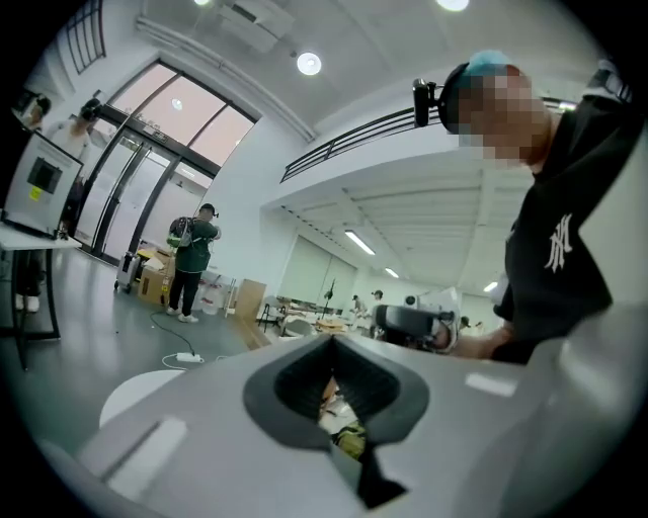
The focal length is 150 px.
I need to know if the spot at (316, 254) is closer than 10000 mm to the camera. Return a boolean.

true

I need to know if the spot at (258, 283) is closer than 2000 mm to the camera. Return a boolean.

false

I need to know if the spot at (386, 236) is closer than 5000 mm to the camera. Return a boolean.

true

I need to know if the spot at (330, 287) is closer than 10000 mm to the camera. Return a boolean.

true

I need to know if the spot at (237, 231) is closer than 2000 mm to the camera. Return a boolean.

false

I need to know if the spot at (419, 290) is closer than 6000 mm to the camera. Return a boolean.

true

